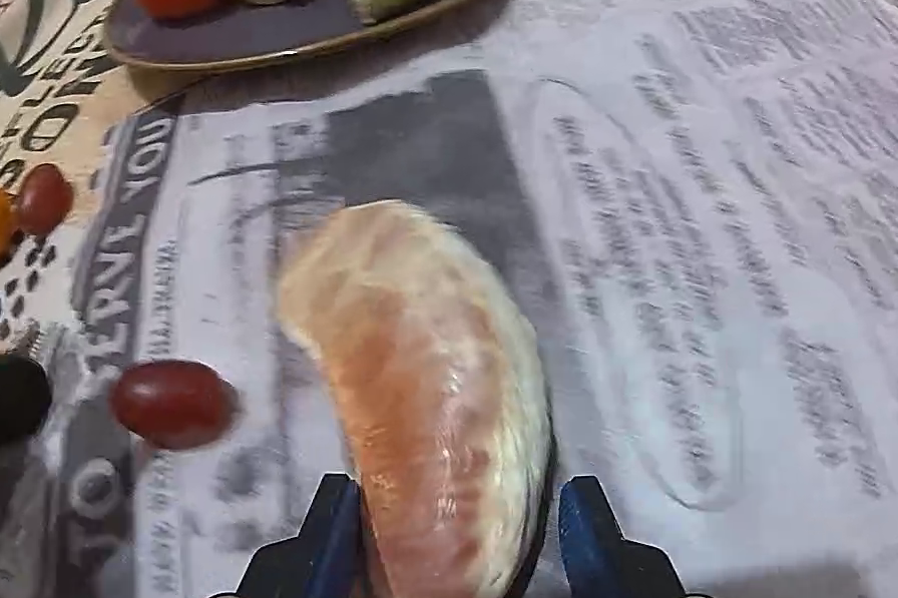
<question>Would turning the camera to the left make the dark plate located at column 234, row 32 drift toward the edge of the frame?</question>
<answer>no</answer>
<question>If this photo were flipped top-to-bottom, on which side of centre would the dark plate located at column 234, row 32 be: right or left?</question>
<answer>left</answer>
